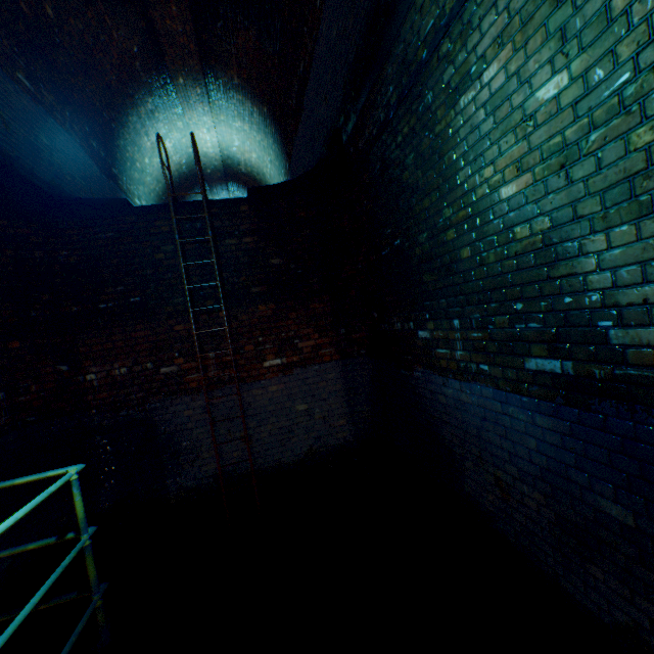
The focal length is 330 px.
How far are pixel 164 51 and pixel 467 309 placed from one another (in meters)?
9.35

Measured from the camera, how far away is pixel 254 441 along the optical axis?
4.87 meters

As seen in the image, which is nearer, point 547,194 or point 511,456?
point 547,194

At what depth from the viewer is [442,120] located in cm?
256

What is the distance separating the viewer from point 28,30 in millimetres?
5254

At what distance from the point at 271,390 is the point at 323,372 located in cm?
84

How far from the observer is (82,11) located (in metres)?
6.01

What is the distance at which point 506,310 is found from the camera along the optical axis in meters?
2.26

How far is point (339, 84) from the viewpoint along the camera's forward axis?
4535 mm

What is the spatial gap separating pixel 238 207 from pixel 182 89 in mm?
6631

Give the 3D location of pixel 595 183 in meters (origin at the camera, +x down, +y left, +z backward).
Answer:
(-0.69, -1.29, -1.57)

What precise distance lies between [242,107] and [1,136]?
6.66m

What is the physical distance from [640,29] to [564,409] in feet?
5.90

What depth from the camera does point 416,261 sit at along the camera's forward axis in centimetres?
333

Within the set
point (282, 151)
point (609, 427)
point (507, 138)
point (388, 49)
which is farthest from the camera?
point (282, 151)

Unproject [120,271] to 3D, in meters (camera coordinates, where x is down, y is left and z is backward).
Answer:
(-0.77, 2.85, -4.51)

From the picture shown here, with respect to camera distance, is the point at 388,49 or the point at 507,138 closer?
the point at 507,138

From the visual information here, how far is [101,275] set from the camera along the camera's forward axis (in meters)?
4.46

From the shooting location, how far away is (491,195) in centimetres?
222

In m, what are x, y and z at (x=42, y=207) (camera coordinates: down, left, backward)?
(-1.56, 3.72, -4.27)

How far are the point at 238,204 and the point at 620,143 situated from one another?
14.4ft

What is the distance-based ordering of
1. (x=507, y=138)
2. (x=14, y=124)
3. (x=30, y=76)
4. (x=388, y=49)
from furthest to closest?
(x=30, y=76) → (x=14, y=124) → (x=388, y=49) → (x=507, y=138)
